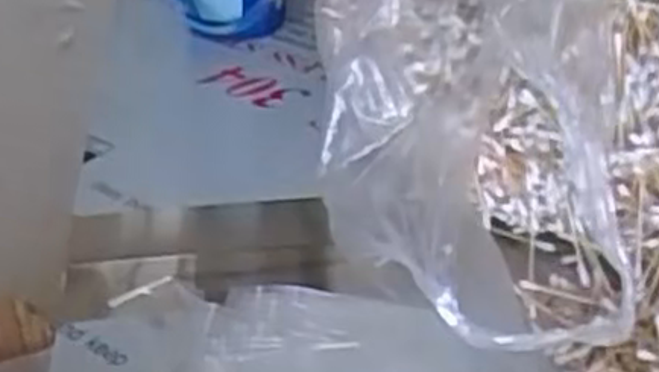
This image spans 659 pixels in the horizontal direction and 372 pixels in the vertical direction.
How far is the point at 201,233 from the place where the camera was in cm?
71.8

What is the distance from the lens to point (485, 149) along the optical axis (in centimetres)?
63.0

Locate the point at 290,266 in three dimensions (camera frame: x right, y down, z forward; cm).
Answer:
(-2.5, 5.3, 68.1)

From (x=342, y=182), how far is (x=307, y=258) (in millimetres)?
68

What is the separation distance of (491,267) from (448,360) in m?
0.081

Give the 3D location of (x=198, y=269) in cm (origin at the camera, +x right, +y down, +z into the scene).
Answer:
(-8.7, 5.6, 68.8)

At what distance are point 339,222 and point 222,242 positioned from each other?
13.5cm

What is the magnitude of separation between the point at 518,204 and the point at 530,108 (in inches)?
2.46

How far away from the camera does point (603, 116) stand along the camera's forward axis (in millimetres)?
516

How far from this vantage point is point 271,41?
96.0 cm

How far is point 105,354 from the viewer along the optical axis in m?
0.606

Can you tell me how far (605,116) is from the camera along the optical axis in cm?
51.6

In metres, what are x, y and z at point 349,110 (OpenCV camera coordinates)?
(0.013, -0.045, 0.640)

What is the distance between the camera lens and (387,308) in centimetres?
61.4

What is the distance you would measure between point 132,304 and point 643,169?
1.014 feet

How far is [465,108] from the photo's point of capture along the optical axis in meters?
0.636

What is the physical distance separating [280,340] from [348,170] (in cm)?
12.3

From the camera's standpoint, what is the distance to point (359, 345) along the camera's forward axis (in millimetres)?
577
